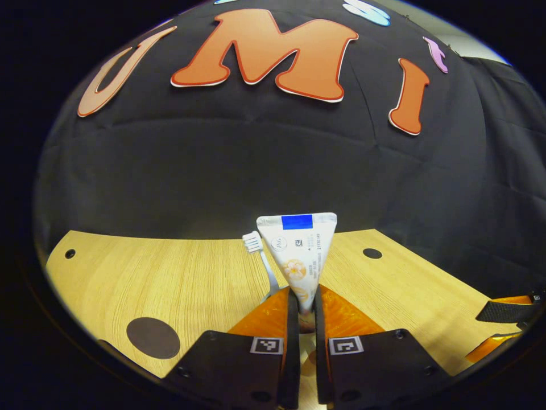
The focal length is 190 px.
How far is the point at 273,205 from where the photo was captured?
1.344 ft

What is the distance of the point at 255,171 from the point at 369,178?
0.957 feet

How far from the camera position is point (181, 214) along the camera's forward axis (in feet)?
1.268

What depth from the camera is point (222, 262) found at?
1.233 ft

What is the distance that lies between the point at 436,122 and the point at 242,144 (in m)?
0.606

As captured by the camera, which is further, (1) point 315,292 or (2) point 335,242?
(2) point 335,242

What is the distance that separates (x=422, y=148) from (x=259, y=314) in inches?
24.22

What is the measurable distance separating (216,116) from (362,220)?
482mm

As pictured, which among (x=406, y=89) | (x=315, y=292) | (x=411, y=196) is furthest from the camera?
(x=411, y=196)

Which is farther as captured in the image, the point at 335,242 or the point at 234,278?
the point at 335,242

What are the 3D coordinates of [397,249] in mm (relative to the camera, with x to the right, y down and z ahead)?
(368, 154, 436)

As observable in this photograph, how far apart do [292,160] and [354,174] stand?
6.49 inches

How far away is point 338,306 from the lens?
0.316 feet

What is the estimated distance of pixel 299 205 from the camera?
1.384 feet

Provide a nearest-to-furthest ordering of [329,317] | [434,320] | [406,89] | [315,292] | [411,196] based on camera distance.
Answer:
[329,317], [315,292], [434,320], [406,89], [411,196]

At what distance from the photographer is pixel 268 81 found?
281 millimetres

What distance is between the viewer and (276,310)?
0.100 meters

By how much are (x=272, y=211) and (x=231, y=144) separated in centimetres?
19.2

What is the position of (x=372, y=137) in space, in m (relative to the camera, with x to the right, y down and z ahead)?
(0.232, -0.190, 0.364)

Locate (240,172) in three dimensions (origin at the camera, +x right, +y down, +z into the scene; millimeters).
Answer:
(-68, -74, 362)

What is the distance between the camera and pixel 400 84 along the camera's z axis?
294 mm

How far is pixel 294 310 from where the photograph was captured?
3.83 inches

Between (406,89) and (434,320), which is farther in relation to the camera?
(406,89)
